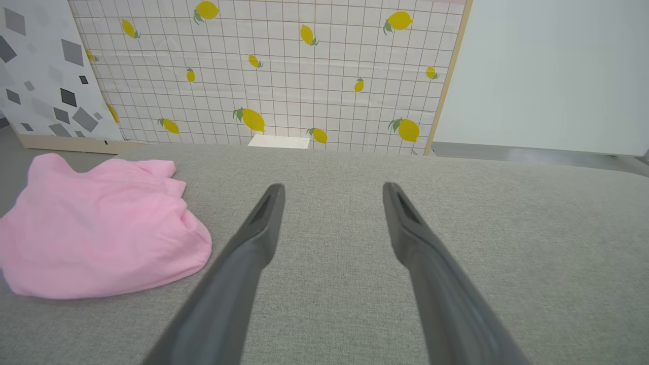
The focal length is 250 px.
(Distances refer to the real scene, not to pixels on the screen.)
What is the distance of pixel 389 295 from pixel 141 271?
210 mm

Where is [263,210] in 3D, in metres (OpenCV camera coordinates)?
(-0.022, 0.014, 0.090)

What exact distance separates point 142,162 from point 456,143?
113.9 cm

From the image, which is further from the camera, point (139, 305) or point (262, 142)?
point (262, 142)

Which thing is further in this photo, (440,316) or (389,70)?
(389,70)

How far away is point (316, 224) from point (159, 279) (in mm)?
156

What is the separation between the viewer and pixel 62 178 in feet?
0.723

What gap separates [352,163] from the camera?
1.329 ft

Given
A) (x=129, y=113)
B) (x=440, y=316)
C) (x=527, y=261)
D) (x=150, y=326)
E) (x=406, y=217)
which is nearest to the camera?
(x=440, y=316)

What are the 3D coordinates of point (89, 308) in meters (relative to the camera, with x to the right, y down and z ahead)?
(-0.199, 0.117, 0.197)

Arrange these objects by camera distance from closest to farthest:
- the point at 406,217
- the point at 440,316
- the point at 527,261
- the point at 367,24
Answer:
1. the point at 440,316
2. the point at 406,217
3. the point at 527,261
4. the point at 367,24

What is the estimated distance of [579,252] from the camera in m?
0.259

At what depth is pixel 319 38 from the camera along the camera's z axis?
76.6 cm

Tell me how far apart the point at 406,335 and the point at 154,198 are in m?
0.258

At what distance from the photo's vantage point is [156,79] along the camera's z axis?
0.869 metres

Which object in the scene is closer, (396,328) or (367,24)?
(396,328)

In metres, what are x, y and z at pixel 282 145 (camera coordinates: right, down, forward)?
(-0.152, -0.097, 0.907)

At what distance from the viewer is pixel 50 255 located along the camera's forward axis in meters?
0.190

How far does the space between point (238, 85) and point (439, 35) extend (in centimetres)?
67.6

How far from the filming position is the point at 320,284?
22.1 centimetres

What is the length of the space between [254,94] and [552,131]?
1.248 meters

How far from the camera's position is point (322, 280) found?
0.225 metres

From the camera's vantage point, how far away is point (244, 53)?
802 millimetres
